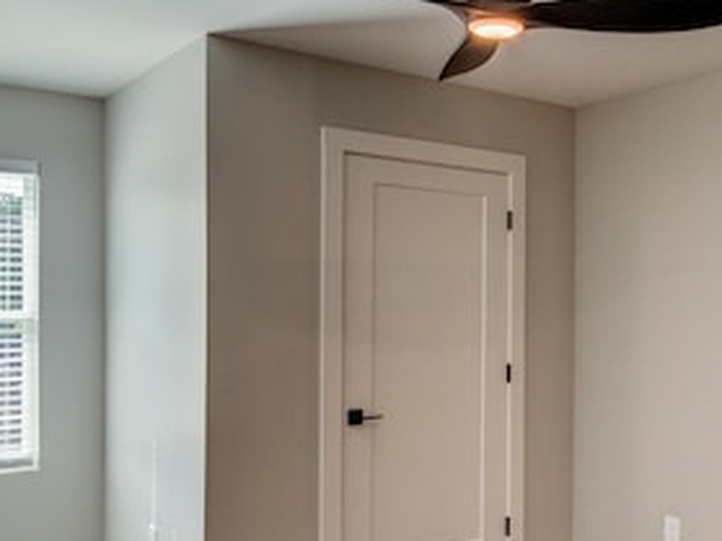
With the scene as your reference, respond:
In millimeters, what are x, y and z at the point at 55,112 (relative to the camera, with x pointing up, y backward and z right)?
(789, -4493, -1506)

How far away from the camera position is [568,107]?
4.48 meters

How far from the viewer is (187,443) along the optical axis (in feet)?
11.6

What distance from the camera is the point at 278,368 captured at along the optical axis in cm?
357

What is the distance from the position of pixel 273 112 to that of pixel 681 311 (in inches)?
80.5

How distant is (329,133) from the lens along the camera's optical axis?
371cm

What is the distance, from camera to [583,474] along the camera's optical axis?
4.39 meters

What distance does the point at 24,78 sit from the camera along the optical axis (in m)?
4.27

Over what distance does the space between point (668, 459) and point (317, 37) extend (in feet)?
8.09

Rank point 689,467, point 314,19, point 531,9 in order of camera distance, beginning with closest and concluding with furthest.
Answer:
point 531,9 → point 314,19 → point 689,467

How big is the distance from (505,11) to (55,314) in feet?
10.4

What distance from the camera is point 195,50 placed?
356 cm

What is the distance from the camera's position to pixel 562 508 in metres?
4.42

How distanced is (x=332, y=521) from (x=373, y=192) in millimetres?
1423

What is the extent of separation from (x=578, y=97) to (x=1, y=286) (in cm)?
299

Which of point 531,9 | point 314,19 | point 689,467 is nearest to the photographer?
point 531,9

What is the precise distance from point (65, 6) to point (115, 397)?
1.99m

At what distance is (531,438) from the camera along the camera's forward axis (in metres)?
4.32

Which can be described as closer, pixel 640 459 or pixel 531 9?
pixel 531 9

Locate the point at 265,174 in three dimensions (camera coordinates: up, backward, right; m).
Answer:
(0.39, -3.56, -0.38)

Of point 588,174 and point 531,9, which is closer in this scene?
point 531,9

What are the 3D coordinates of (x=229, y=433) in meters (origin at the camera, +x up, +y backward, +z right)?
(-0.64, -3.45, -0.50)

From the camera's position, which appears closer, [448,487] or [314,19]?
[314,19]
